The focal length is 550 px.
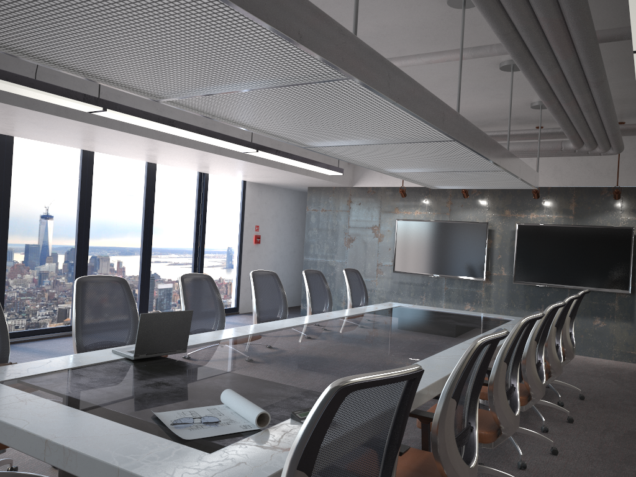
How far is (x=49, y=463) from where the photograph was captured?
195cm

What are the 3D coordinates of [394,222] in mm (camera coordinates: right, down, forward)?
(1368, -296, 9902)

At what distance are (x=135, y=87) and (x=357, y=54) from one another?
4.32ft

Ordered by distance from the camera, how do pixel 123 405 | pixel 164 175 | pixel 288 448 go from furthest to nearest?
pixel 164 175, pixel 123 405, pixel 288 448

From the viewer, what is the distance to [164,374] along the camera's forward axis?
296 cm

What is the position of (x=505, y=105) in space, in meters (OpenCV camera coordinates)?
(2.37, -1.69, 6.98)

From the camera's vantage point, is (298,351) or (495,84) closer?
(298,351)

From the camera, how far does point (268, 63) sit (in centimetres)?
254

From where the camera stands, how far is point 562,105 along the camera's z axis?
487 centimetres

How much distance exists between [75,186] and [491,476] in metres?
6.39

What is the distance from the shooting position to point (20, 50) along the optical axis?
2.56 meters

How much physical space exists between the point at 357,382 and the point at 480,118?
22.8 ft

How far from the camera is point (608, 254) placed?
26.3 feet

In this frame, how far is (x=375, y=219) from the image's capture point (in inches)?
397

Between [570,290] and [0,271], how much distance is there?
311 inches

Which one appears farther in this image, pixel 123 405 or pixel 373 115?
pixel 373 115

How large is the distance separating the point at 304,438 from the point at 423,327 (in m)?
3.83

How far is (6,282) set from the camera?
22.4 ft

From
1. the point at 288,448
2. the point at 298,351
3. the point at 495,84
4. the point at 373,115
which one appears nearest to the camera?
the point at 288,448

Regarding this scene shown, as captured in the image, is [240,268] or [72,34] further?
[240,268]

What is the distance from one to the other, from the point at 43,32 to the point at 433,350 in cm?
316

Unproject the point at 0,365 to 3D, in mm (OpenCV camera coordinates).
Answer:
(-1745, 698, 3026)

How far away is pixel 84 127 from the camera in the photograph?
574 centimetres
